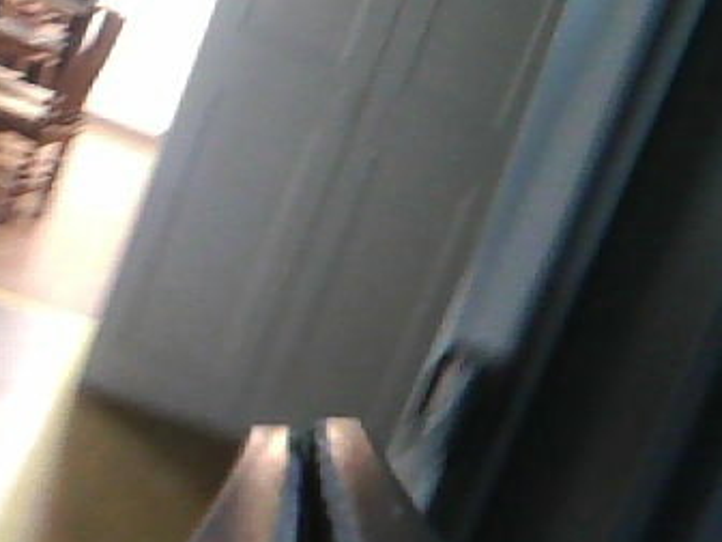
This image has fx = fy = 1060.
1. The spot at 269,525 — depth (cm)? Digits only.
9.3
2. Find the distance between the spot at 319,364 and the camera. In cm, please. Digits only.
307.8
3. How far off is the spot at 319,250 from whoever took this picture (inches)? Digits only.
119.7
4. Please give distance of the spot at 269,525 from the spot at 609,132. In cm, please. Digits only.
106.4
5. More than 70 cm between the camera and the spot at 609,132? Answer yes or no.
yes
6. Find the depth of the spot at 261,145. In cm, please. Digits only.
295.2
